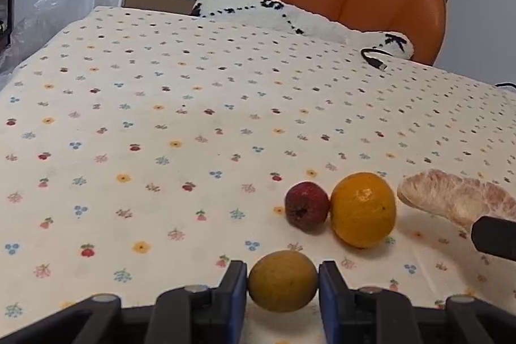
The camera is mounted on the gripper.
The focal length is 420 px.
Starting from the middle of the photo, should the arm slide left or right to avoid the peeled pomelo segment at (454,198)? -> left
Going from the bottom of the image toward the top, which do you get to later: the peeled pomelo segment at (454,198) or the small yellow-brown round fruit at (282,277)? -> the peeled pomelo segment
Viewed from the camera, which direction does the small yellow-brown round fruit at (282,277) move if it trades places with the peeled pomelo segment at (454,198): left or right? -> right
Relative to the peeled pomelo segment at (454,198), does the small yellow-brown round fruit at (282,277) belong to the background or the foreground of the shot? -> the foreground
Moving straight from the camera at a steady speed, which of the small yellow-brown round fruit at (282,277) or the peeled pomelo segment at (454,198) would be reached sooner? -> the small yellow-brown round fruit
